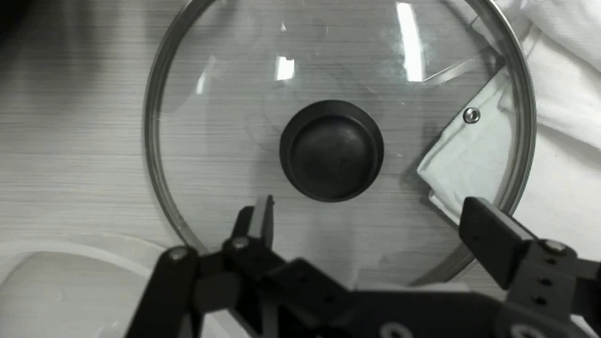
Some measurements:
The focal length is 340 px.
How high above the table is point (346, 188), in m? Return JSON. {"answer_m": 0.052}
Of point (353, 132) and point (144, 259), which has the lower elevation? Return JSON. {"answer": "point (144, 259)"}
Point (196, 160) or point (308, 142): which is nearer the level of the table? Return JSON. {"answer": "point (196, 160)"}
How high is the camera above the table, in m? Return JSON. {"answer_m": 0.233}
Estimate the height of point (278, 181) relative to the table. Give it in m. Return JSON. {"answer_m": 0.000}
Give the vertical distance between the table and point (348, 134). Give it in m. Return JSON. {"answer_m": 0.053}
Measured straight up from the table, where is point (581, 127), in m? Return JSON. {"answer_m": 0.016}
